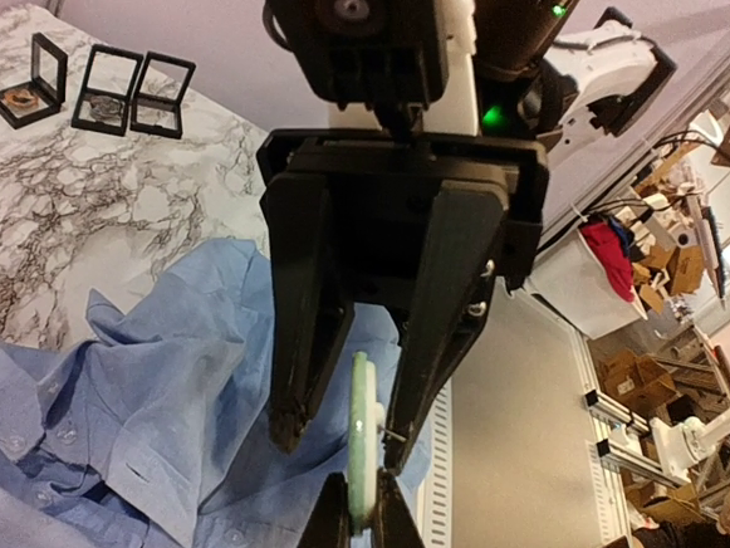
<question>Which one is farther, camera-wise: the surface at (627, 383) or the surface at (321, 215)?</question>
<answer>the surface at (627, 383)</answer>
<question>How long would a straight line from the surface at (152, 309) to the surface at (196, 406) be (centimeters)?</question>
<answer>7.3cm</answer>
<question>Please tell me the depth of the surface at (152, 309) as seen from the camera. Measure in centimeters.</question>
<answer>23.1cm</answer>
<question>What's the distance from my viewpoint to the surface at (297, 263) (centimeters)?</question>
<answer>11.8cm</answer>
<question>More than 9.4cm between the camera and the surface at (70, 368)?</question>
<answer>yes</answer>
<question>Taking 30cm as the threshold, is the surface at (196, 406) beyond it from the camera?</question>
<answer>no</answer>
<question>what is distance of the surface at (675, 309) to the camera
Measure in centimeters.</question>
<answer>348.4cm</answer>
<question>What is the Euclidean distance between the surface at (627, 383) and the surface at (297, 263) (centimeters)?</question>
<answer>310.7cm</answer>
